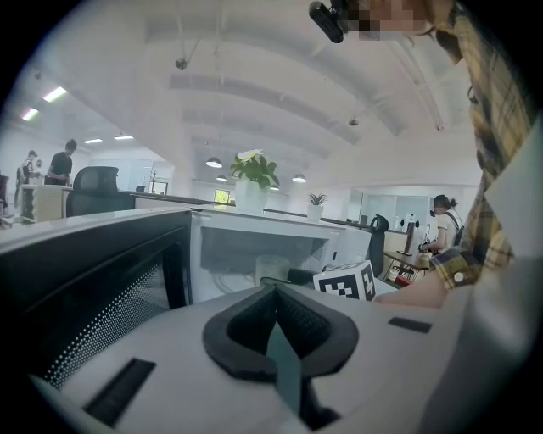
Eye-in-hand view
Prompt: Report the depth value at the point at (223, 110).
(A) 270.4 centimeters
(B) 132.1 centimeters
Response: (A)

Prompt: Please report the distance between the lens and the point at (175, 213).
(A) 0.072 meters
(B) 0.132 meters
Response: (B)

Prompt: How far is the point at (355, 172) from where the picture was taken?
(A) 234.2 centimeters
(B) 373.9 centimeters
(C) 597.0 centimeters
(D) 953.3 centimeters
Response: (B)

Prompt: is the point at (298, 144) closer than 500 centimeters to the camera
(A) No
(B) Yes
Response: (B)

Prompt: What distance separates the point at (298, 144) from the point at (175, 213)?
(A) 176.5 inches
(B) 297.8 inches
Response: (A)

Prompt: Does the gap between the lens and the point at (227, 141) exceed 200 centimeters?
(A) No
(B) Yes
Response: (B)

